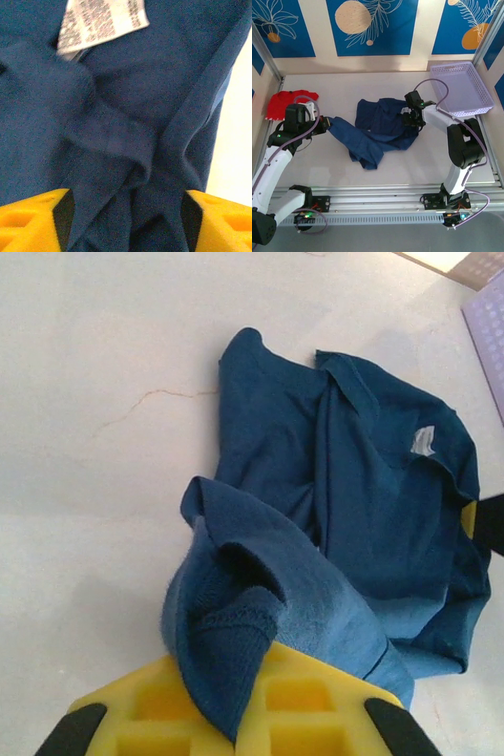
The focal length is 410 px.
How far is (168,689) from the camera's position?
0.071 metres

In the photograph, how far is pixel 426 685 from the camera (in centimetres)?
39.4

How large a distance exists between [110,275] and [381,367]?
1.045 feet

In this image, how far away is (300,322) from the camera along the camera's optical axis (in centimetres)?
45.1

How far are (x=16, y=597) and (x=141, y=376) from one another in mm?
193

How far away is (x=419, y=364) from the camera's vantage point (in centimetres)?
54.2

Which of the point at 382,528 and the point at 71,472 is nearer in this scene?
the point at 71,472

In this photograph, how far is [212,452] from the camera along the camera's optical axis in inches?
13.74

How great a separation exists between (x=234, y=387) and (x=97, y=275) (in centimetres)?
15.1

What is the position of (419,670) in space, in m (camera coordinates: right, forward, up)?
(0.143, 0.361, -0.143)

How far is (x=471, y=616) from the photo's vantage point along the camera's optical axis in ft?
1.345

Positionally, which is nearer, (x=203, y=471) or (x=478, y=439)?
(x=203, y=471)

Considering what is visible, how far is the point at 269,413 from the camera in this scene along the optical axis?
1.232 ft

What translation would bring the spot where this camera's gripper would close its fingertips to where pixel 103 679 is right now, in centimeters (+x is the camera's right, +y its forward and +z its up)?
(-9.2, 16.6, -7.8)

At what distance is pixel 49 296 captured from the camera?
12.30 inches

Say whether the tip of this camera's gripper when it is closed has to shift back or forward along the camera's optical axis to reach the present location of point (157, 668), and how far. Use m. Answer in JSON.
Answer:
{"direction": "back", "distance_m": 0.019}

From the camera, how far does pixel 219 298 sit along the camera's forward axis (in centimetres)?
40.1

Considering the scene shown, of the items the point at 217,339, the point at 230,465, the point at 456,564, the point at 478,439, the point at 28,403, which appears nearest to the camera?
the point at 28,403

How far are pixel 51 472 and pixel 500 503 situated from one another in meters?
0.367

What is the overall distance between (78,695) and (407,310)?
0.588 meters

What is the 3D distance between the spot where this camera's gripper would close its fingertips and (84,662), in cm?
20.4

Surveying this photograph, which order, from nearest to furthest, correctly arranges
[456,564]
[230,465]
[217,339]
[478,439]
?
[230,465] → [217,339] → [456,564] → [478,439]

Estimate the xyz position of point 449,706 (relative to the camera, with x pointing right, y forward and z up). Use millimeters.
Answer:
(189, 403, -193)

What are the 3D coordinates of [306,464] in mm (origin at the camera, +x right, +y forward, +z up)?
(49, 378, 36)

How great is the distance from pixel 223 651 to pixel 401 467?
0.400 m

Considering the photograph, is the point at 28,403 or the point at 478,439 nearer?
the point at 28,403

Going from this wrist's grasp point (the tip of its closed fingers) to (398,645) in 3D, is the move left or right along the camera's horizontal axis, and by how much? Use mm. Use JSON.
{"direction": "right", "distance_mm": 133}
